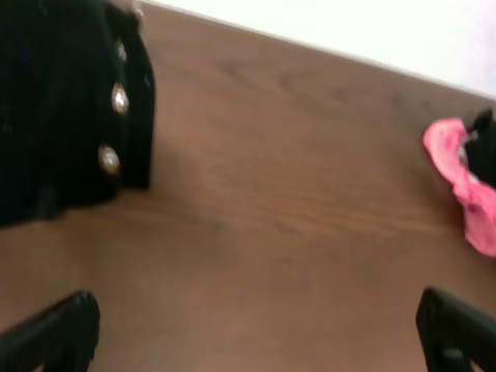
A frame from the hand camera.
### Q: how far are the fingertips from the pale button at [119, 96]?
Approximately 286mm.

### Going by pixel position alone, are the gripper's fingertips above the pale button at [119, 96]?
No.

